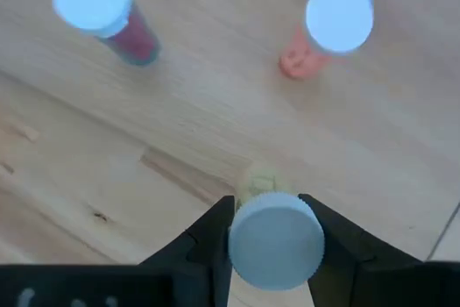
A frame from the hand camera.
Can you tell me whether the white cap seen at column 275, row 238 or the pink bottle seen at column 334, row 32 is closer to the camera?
white cap
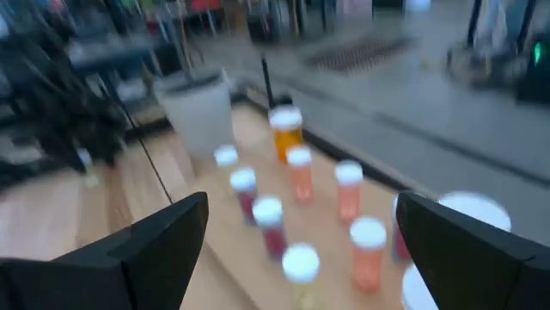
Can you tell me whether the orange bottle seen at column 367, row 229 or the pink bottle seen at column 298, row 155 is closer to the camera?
orange bottle
